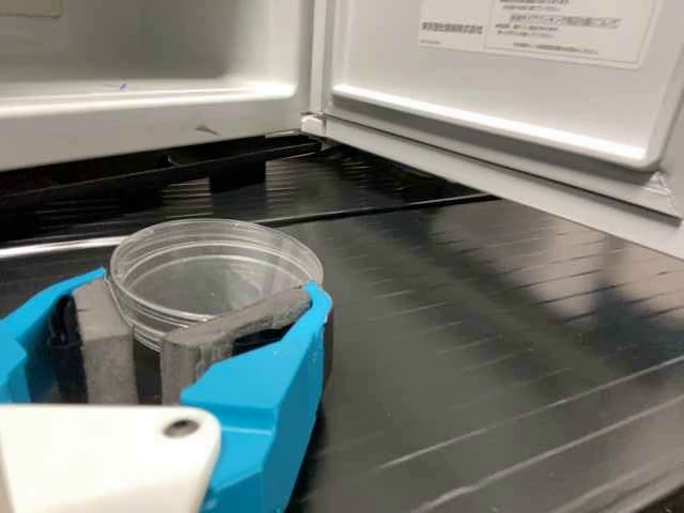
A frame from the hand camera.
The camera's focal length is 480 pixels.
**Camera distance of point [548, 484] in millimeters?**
155mm

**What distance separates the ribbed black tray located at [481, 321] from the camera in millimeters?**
240mm

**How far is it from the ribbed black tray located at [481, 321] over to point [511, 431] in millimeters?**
72mm

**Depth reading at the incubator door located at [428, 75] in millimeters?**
333mm

